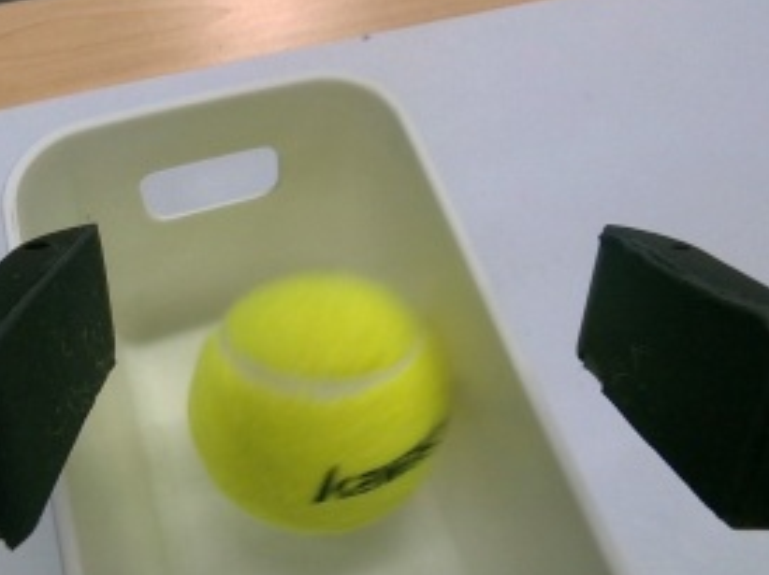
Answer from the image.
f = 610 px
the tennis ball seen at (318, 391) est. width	67 millimeters
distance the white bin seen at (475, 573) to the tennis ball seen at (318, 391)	74 millimeters
